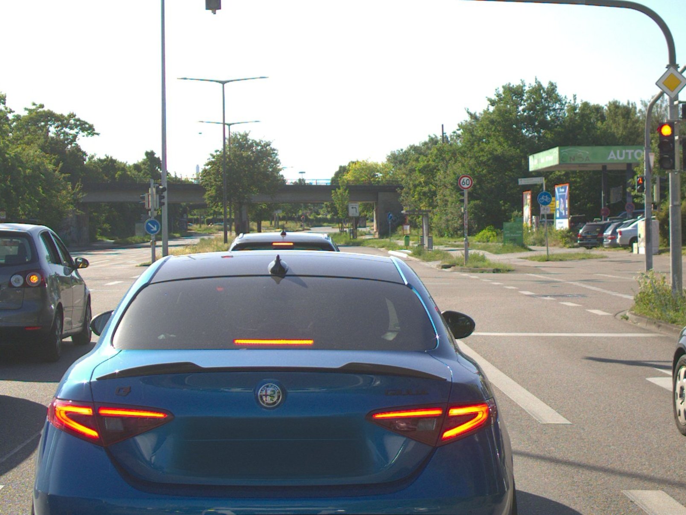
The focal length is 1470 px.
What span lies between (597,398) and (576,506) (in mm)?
5673

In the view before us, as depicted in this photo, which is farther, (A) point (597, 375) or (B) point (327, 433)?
(A) point (597, 375)

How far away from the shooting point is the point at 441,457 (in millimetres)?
5037

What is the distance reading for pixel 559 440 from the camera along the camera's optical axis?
35.5 ft

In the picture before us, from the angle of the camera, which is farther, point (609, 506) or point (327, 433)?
point (609, 506)

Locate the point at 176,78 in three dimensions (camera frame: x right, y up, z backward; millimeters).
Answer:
(-6995, 7466, -61615)

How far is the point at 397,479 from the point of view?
507 cm

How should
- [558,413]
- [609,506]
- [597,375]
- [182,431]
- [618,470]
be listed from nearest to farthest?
1. [182,431]
2. [609,506]
3. [618,470]
4. [558,413]
5. [597,375]

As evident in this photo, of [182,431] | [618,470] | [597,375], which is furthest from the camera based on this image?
[597,375]

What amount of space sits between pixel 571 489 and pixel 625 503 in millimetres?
412

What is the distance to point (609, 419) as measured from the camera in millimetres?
12120

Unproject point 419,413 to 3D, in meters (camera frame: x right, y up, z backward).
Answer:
(0.26, -0.53, -5.06)

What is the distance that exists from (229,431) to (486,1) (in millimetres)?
20852

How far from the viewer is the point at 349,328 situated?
552 cm

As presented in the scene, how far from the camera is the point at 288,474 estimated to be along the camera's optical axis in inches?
198

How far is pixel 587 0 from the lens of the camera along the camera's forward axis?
25.1 meters

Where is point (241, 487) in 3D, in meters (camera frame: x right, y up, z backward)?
(-0.35, -0.78, -5.02)

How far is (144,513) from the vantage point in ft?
16.3

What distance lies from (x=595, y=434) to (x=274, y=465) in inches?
261

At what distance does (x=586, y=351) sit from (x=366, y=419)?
46.3 ft

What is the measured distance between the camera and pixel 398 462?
5.07m

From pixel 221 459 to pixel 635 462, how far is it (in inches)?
211

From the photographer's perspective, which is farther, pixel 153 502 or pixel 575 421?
pixel 575 421
